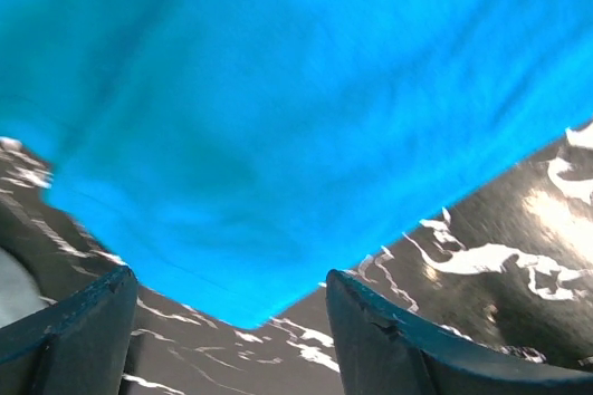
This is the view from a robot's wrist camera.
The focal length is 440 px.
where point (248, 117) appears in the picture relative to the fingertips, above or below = Above.
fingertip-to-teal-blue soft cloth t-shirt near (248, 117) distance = 0.06 m.
